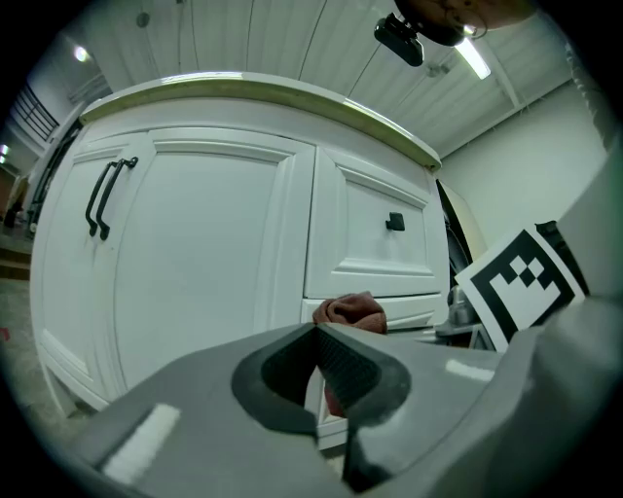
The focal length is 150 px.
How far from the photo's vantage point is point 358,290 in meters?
0.186

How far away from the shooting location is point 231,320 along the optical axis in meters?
0.140

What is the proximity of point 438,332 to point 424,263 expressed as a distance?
9.13 inches

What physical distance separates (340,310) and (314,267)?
0.060 m

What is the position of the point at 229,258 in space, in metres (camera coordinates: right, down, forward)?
(-0.092, 0.010, 0.151)

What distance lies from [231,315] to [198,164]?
0.200 meters

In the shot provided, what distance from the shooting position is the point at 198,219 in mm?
146

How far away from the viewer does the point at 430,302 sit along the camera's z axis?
228 millimetres

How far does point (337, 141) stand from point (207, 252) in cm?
26.7

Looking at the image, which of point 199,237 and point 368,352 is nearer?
point 368,352

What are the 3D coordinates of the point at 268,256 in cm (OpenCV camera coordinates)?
(-4.9, 0.8, 16.2)

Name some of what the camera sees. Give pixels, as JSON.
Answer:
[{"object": "cloth", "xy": [349, 311]}]

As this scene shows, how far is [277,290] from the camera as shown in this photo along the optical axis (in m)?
0.157

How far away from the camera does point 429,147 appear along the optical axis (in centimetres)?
28.2

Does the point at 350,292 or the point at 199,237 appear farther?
the point at 350,292

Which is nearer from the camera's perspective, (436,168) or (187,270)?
(187,270)

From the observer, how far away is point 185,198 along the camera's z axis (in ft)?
0.471

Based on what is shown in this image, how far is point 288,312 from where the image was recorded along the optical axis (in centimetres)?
15.5
